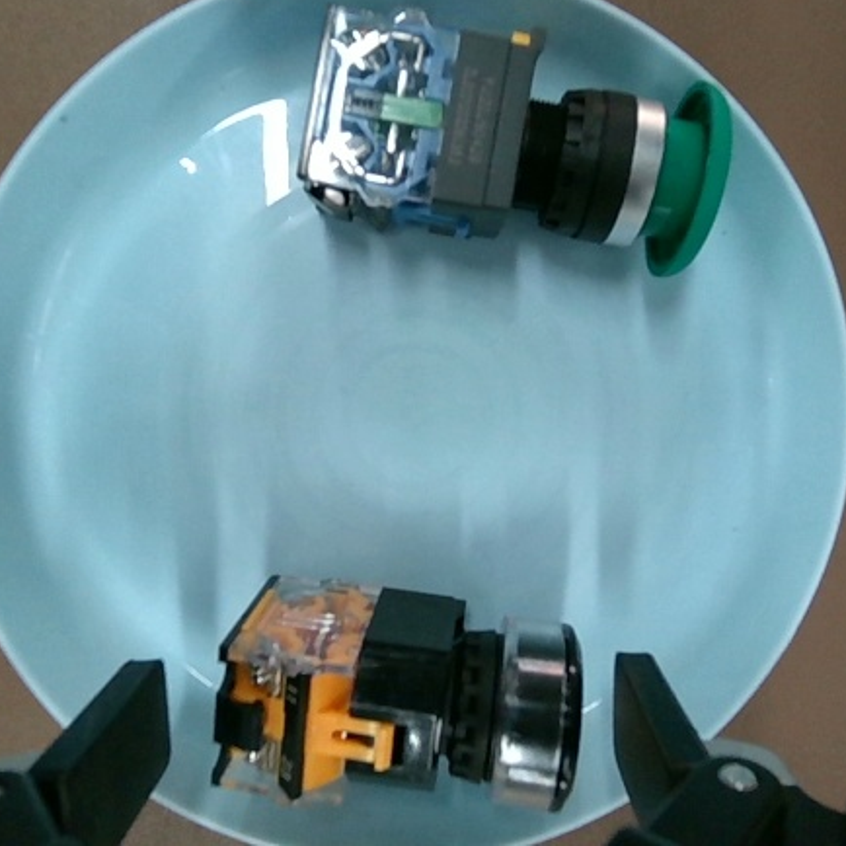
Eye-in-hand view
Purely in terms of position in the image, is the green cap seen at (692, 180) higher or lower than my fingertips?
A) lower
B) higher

B)

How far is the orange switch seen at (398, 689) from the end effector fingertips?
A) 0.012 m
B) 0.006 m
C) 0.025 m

C)

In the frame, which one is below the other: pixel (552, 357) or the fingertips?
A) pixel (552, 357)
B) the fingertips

B)

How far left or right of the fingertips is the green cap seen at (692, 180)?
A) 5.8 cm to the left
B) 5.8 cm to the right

B)

